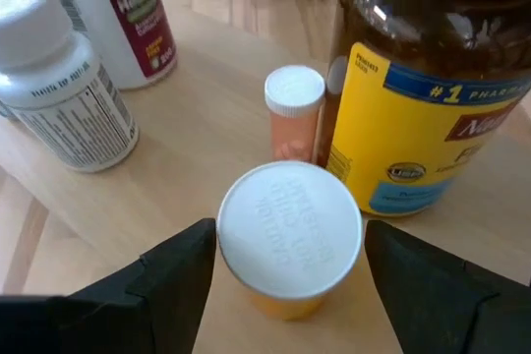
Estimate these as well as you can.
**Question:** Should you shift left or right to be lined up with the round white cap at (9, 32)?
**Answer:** left

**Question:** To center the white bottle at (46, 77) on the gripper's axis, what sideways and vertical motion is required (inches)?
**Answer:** 4.9 in to the left and 1.9 in up

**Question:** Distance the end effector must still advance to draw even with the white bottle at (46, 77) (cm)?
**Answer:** 7.2 cm

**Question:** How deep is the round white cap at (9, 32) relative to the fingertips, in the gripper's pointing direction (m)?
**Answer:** 0.058 m

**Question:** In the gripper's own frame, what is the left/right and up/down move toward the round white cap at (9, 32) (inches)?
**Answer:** 5.0 in to the left and 2.7 in up

